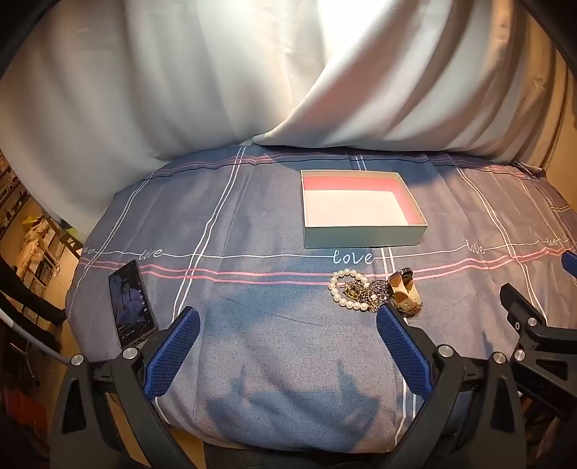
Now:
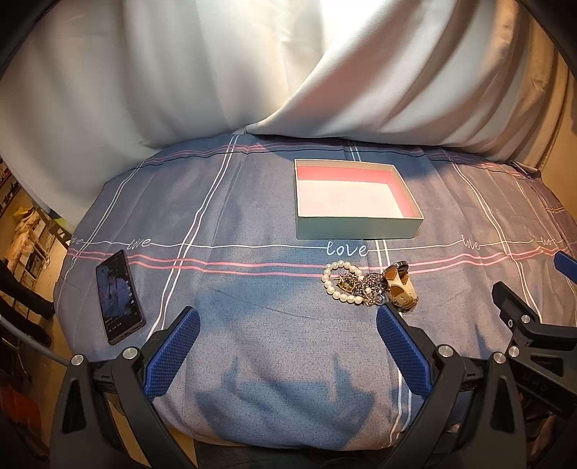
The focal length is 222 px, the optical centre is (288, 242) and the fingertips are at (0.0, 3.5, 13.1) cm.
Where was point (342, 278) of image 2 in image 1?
[348, 286]
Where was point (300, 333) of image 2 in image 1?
[308, 339]
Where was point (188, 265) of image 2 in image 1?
[199, 275]
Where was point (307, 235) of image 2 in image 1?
[314, 244]
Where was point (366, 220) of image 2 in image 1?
[372, 228]
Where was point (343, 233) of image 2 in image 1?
[349, 242]
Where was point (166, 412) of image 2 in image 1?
[177, 415]
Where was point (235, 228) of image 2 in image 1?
[245, 238]
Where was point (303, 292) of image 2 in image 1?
[311, 300]
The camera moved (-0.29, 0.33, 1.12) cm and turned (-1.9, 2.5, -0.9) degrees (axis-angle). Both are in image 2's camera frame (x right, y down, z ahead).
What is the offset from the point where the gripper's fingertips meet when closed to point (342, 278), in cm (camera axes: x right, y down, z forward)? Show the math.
In image 1: (348, 286)
Lens distortion: small
With the camera's turn undone = (348, 286) rotated by (1.9, -2.5, 0.9) degrees = (337, 279)
Shift in x = 337 − 342 = -5 px, too small to triangulate
Depth ≈ 28.9 cm
Right of the camera ≈ 7.3 cm
Down from the camera ≈ 4.8 cm
Offset = (right, down, depth) − fingertips = (7.3, 4.8, 28.9) − (0.0, 3.5, 13.1) = (7.3, 1.3, 15.8) cm
Between the fingers? no
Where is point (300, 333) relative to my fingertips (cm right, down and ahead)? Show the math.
In image 1: (308, 339)
Lens distortion: small
With the camera's turn undone = (308, 339) rotated by (1.9, -2.5, 0.9) degrees = (297, 330)
Shift in x = 297 − 300 = -3 px, too small to triangulate
Depth ≈ 23.8 cm
Right of the camera ≈ 1.4 cm
Down from the camera ≈ 10.4 cm
Offset = (right, down, depth) − fingertips = (1.4, 10.4, 23.8) − (0.0, 3.5, 13.1) = (1.4, 6.9, 10.7) cm
Between the fingers? no
